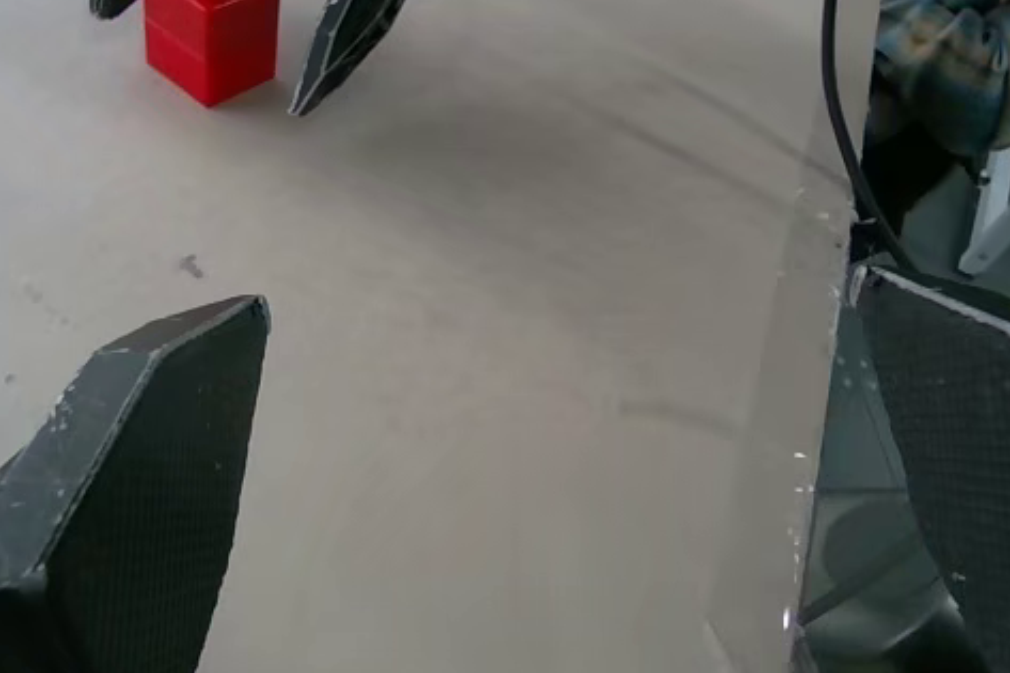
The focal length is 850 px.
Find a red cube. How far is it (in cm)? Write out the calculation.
Position in the image: (212, 20)
Opposite edges: (144, 22), (278, 22)
Span in pixels = 278 - 144 = 134 px
Actual span: about 4.2 cm
Depth = focal length * actual span / span in pixels = 850 * 4.2 / 134 = 26.6 cm
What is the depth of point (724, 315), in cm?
26.1
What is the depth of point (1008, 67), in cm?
82.1
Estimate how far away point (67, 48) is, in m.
0.275
